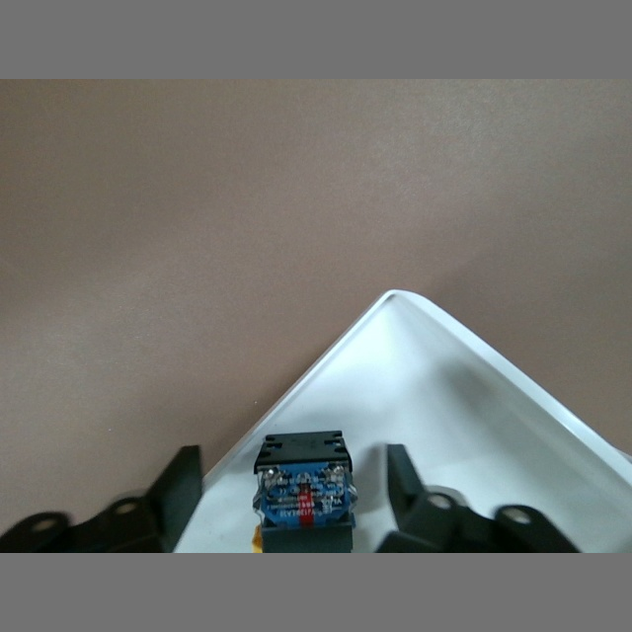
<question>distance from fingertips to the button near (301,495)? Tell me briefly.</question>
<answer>3.0 centimetres.</answer>
